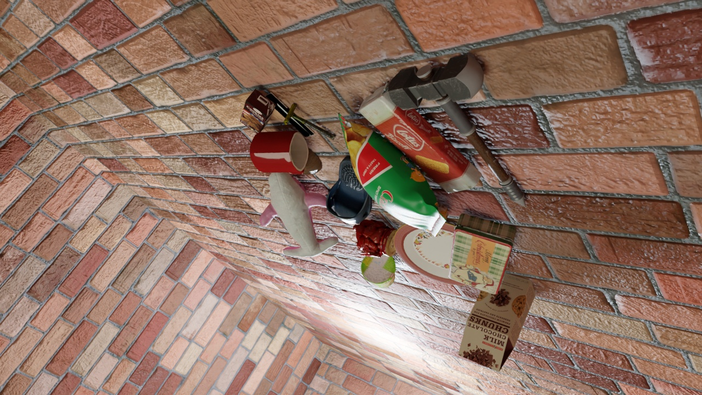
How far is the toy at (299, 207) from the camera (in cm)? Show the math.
Edge pixels: (289, 173), (289, 256)
Physical span ≈ 21.6 cm
Apparent span = 256 − 173 = 83 px
Focal length ≈ 500 px
Depth = focal length × physical span / apparent span = 500 × 21.6 / 83 = 130.1 cm
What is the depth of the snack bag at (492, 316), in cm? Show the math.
Edge pixels: (514, 275), (479, 364)
Physical span ≈ 21.3 cm
Apparent span = √((514 − 479)² + (364 − 275)²) = 96 px
Depth = focal length × physical span / apparent span = 500 × 21.3 / 96 = 110.9 cm
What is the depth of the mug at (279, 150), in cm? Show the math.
Edge pixels: (249, 152), (308, 152)
Physical span ≈ 12.8 cm
Apparent span = 308 − 249 = 59 px
Depth = focal length × physical span / apparent span = 500 × 12.8 / 59 = 108.5 cm
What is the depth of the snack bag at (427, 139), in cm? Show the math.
Edge pixels: (370, 95), (470, 189)
Physical span ≈ 22.6 cm
Apparent span = √((470 − 370)² + (189 − 95)²) = 137 px
Depth = focal length × physical span / apparent span = 500 × 22.6 / 137 = 82.5 cm
